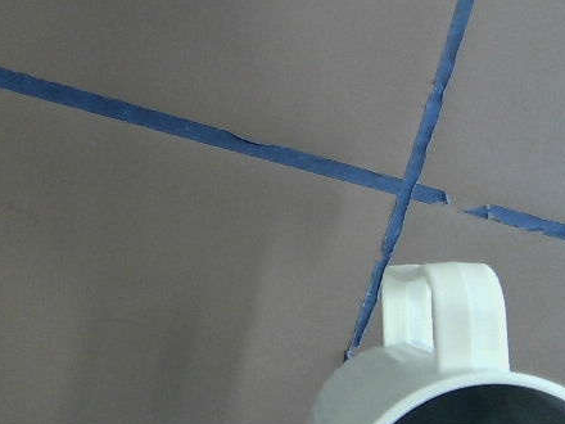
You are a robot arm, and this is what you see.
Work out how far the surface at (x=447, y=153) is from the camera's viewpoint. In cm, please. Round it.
36 cm
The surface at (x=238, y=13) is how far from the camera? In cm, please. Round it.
31 cm
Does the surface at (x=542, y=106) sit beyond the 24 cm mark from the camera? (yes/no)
Yes
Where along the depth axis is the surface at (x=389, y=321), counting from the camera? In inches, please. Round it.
8 in
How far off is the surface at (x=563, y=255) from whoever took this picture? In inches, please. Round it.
15 in
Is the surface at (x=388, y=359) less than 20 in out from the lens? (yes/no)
Yes
